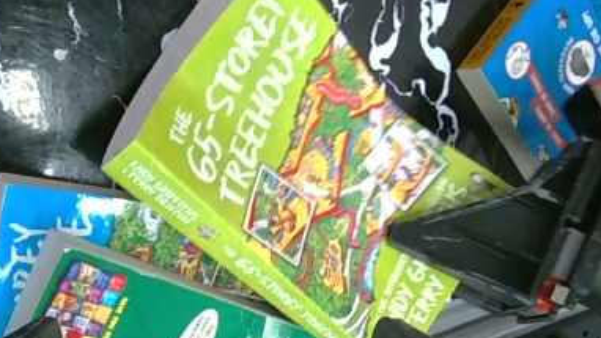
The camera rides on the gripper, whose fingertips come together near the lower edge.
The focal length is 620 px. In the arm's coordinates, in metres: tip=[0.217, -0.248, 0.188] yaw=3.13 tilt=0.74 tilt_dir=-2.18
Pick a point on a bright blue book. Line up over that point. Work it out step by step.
Bright blue book: pixel (33, 208)
Spot straight below the gripper: (69, 213)
Offset right in the image: about -0.016 m
Offset up in the image: about 0.004 m
Image right, in the arm's axes = (cos(yaw), sin(yaw)) = (cos(3.13), sin(3.13)) = (-1.000, 0.012)
Image up, in the arm's axes = (-sin(yaw), cos(yaw)) = (-0.012, -1.000)
Move = offset right * image right + offset up * image up = -0.016 * (-1.000, 0.012) + 0.004 * (-0.012, -1.000) = (0.016, -0.004) m
Target = tip + move = (0.217, -0.248) + (0.016, -0.004) = (0.233, -0.252) m
Length of the move = sqrt(0.016^2 + (-0.004)^2) = 0.016 m
Lined up already (within 0.02 m)? 0.016 < 0.02, so yes
